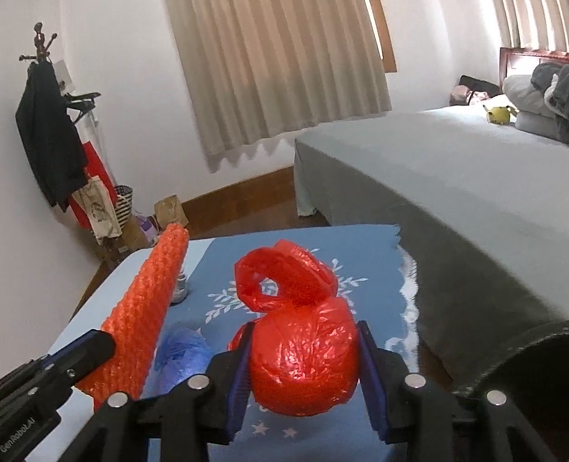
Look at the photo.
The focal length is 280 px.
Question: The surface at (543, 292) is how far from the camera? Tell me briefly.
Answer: 10.9 inches.

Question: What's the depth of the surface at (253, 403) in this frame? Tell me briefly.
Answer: Maybe 8.7 inches.

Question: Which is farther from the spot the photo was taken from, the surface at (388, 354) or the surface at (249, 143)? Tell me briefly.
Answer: the surface at (249, 143)

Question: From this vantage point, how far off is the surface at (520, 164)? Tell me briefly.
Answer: About 24.2 inches.

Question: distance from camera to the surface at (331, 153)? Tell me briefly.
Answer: 47.3 inches or so.

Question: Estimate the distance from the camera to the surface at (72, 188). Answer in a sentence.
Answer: Its depth is about 41.1 inches.

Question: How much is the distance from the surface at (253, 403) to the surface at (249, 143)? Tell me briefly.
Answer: Straight line: 79.8 inches.

